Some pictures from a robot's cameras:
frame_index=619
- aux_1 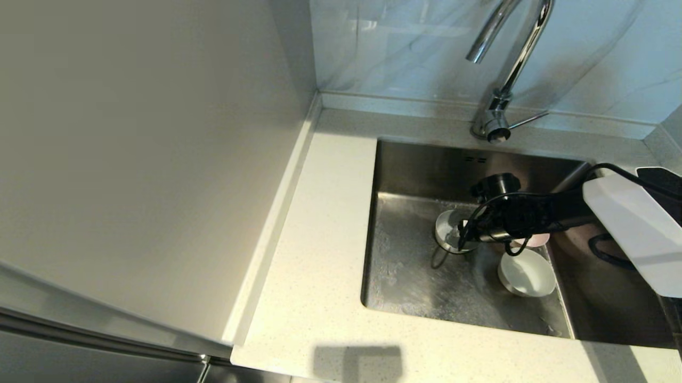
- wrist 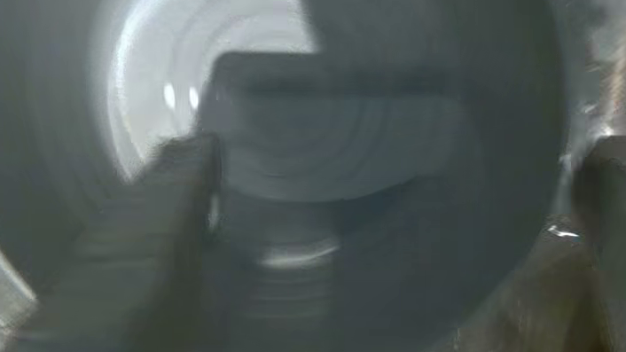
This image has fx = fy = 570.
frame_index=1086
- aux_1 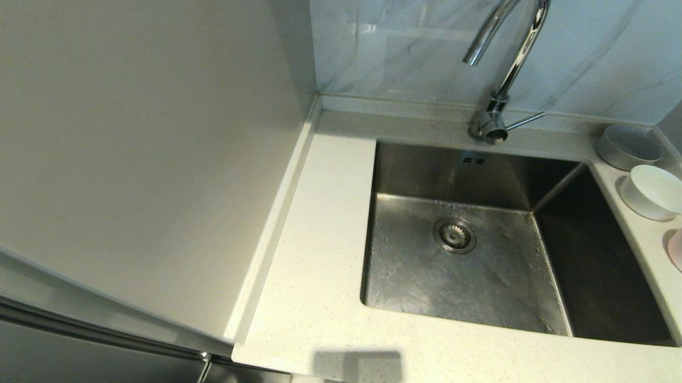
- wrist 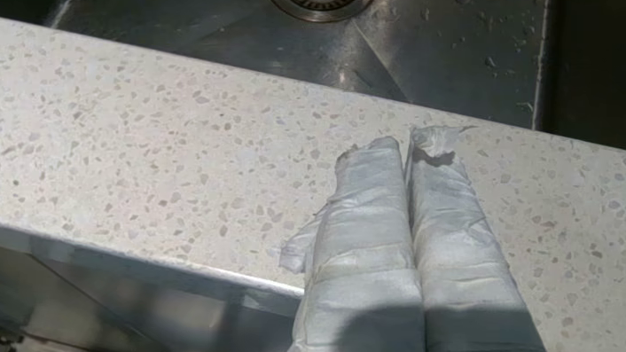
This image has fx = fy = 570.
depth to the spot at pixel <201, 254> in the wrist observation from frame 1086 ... 22.4 cm
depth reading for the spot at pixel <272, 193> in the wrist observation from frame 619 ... 16.4 cm
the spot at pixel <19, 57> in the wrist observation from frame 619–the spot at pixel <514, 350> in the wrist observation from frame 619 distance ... 16.5 cm
